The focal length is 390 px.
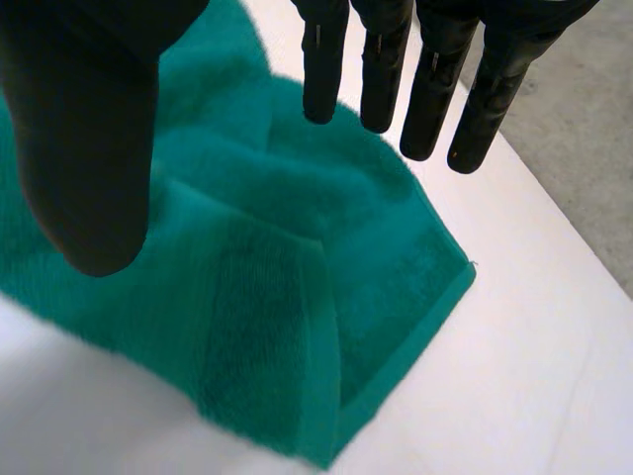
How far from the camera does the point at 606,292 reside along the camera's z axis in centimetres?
55.9

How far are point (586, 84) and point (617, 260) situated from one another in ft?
0.905

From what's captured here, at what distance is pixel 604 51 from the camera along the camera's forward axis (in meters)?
0.540

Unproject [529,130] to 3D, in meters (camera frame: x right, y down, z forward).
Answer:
(0.352, -0.169, 0.629)

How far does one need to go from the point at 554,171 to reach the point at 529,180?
4.6cm

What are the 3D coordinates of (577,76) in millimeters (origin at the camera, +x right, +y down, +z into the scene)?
(389, -232, 568)

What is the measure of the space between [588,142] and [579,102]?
63mm

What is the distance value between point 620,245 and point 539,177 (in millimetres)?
157

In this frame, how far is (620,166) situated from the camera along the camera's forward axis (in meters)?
0.567

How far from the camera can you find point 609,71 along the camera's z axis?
21.38 inches

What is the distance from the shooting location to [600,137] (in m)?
0.571

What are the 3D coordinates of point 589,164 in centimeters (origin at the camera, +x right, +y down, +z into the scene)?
(42.4, -10.6, 59.1)

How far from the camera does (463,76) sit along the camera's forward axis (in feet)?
2.190

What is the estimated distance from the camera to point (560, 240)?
58.3 cm

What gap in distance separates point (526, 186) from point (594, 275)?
6.40 inches

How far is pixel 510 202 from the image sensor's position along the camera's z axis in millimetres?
565

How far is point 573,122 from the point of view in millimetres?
588

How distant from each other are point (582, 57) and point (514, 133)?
0.134 metres
